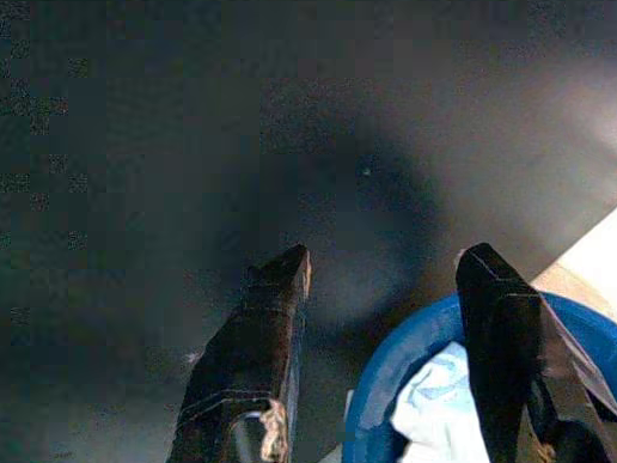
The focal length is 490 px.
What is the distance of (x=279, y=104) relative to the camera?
20.1 cm

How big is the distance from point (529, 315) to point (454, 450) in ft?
1.630

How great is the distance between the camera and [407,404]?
0.518 meters

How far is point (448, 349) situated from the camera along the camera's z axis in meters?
0.513

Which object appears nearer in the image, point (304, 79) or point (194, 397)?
point (194, 397)

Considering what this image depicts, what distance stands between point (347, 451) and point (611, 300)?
44.7 centimetres

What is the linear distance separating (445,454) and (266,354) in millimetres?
509

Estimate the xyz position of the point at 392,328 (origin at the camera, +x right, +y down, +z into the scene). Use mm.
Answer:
(85, 96, 488)

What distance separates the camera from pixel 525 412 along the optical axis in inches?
2.70

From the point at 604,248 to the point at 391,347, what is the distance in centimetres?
42.3

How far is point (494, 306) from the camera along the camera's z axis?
0.261ft

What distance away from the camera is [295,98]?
0.204 metres

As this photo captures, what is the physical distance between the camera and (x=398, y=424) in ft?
1.676

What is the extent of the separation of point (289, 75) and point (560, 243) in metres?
0.583

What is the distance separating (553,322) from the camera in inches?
2.95

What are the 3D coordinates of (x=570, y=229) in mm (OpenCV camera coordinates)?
(355, -3, 638)

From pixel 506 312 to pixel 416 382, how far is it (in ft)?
1.553

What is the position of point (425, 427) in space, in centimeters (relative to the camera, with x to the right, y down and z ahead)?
(12.4, 20.6, 51.8)

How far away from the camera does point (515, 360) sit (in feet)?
0.232
